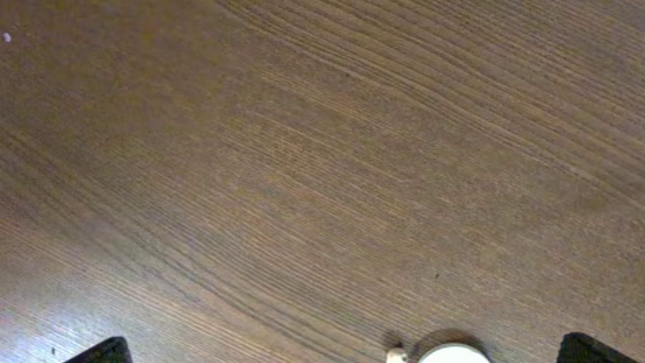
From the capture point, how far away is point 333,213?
269 mm

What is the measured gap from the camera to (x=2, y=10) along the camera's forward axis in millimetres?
295

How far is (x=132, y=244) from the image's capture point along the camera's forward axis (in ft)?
0.94

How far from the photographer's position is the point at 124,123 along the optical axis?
28.5cm

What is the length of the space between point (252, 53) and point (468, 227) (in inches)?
6.56

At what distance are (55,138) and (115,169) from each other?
4.4 centimetres

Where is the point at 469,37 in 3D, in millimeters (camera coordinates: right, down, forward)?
(87, -85, 260)

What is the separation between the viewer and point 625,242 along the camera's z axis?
24.8 centimetres

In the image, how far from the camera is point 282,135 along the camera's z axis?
0.896 ft

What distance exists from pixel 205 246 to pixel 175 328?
57mm

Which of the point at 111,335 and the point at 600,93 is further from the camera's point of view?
the point at 111,335

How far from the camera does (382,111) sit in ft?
0.87

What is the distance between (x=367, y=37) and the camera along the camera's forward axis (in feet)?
0.88

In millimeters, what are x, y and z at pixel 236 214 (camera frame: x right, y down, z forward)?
(-53, 21, 277)

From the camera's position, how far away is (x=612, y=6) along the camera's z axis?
0.819 feet

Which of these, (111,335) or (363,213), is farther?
(111,335)

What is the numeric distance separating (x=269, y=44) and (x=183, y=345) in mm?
196

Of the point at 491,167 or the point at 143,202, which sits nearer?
the point at 491,167

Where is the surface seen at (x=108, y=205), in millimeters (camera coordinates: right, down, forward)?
(-135, 15, 287)

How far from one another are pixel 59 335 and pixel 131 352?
0.05m

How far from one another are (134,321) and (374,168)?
0.18 meters
